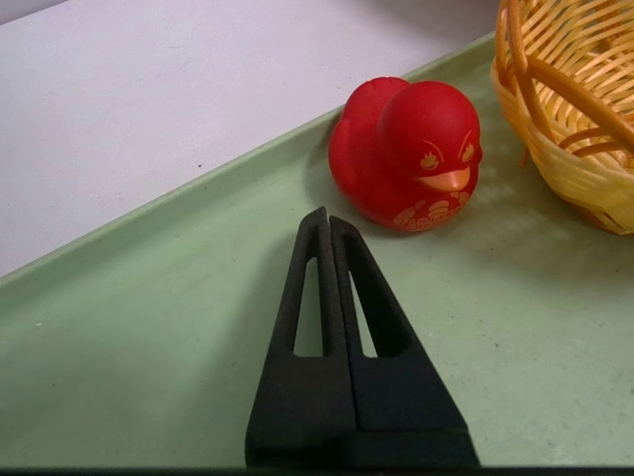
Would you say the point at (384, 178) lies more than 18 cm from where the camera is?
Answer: No.
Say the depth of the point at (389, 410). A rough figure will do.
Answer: 9 cm.
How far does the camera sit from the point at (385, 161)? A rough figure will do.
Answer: 12 cm.
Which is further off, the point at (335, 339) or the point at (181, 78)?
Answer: The point at (181, 78).
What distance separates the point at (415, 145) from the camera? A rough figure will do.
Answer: 11 cm.
